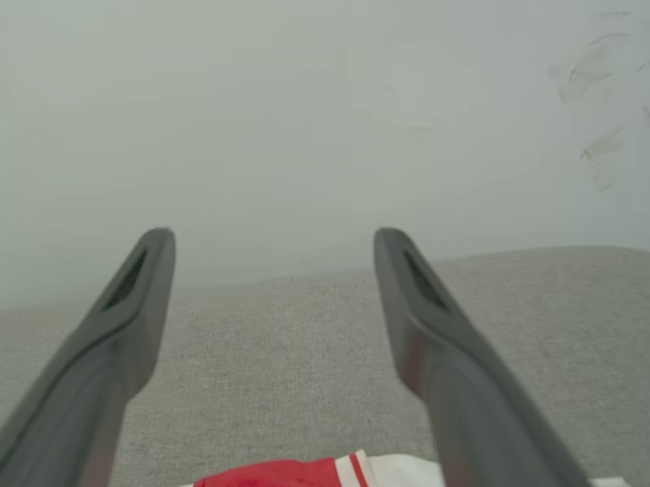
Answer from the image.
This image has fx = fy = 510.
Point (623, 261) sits 447 mm from the camera.
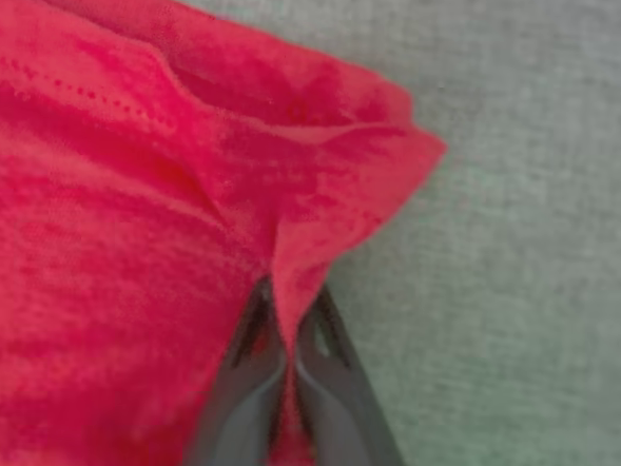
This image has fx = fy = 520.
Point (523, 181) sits 104 mm from the camera.
